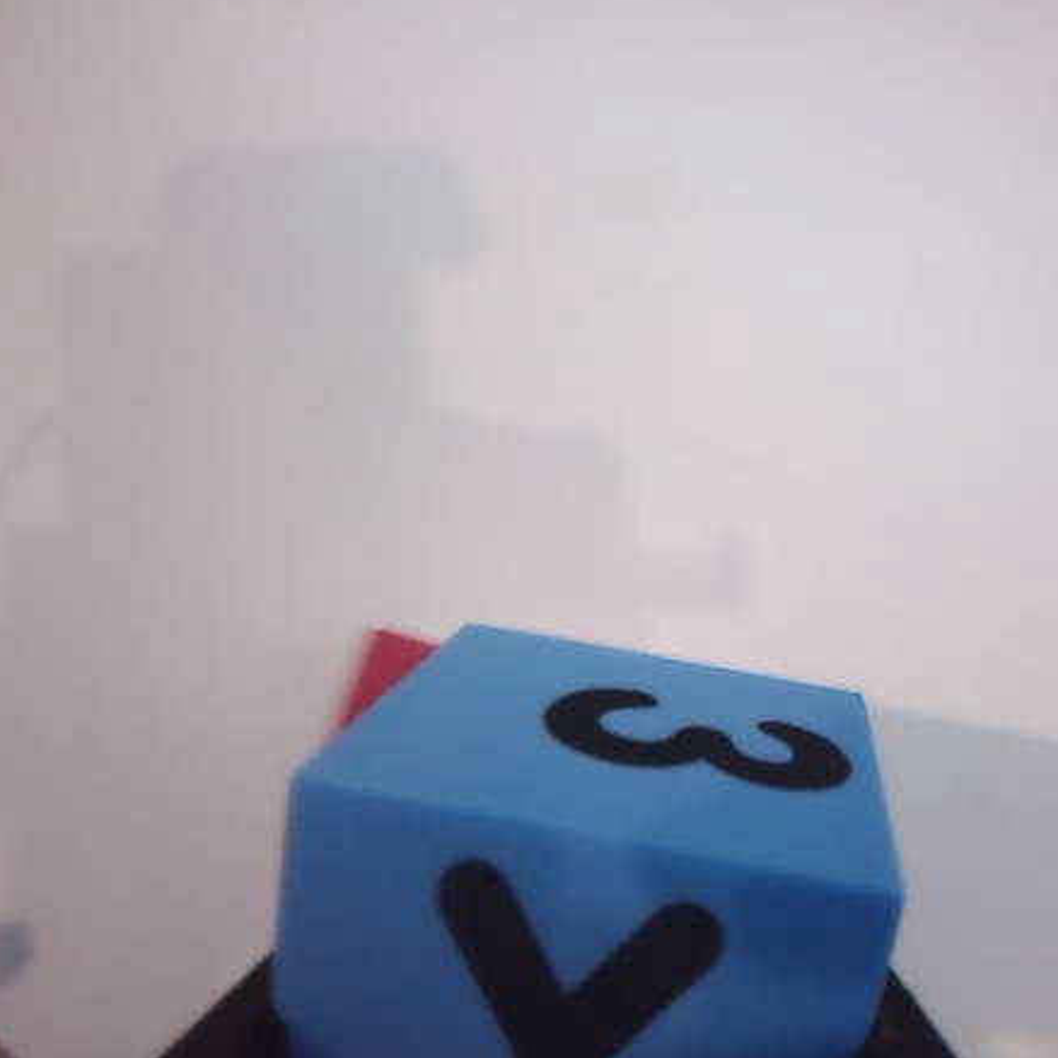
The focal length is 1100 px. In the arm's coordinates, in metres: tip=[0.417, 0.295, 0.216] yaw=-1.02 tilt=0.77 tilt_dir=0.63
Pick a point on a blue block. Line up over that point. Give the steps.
Blue block: at (588, 899)
Going straight down, the gripper lands at: (582, 984)
Gap right in the picture ≈ 0.001 m
Gap up in the picture ≈ 0.008 m
Picture right, in the arm's axes = (cos(yaw), sin(yaw)) = (cos(-1.02), sin(-1.02)) = (0.523, -0.852)
Picture up, in the arm's axes = (-sin(yaw), cos(yaw)) = (0.852, 0.523)
Move = gap right × picture right + gap up × picture up = 0.001 × (0.523, -0.852) + 0.008 × (0.852, 0.523) = (0.007, 0.003) m
Target = tip + move = (0.417, 0.295) + (0.007, 0.003) = (0.424, 0.298) m
Length of the move = √(0.007² + 0.003²) = 0.008 m
Lined up before moving (within 0.02 m)? 0.008 < 0.02, so yes
